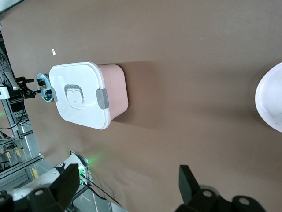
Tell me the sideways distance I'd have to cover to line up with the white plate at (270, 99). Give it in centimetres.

Right by 32.4 centimetres.

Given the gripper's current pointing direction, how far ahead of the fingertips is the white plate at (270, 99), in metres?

Approximately 0.249 metres.

